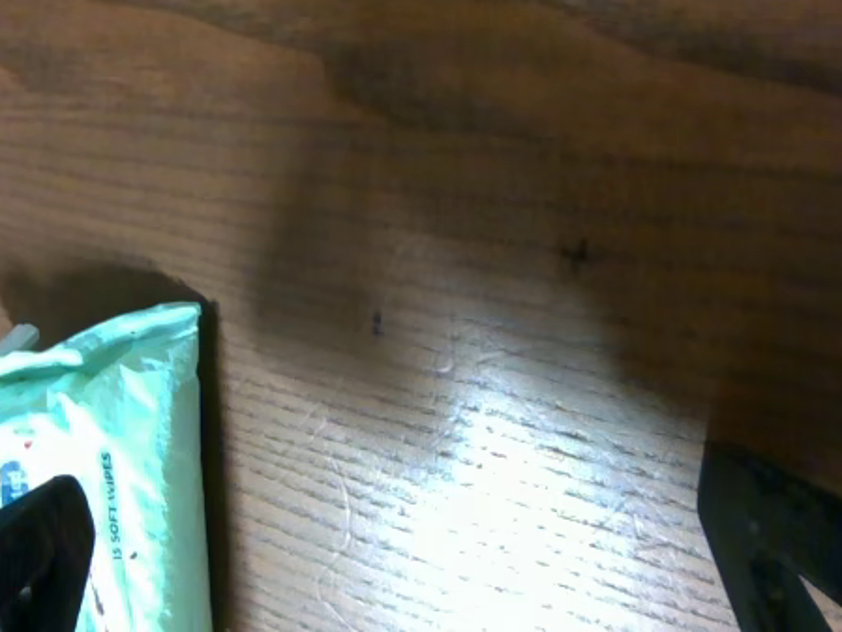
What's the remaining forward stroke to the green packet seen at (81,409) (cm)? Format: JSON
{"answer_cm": 2.3}

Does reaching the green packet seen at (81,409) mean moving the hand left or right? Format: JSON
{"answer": "left"}

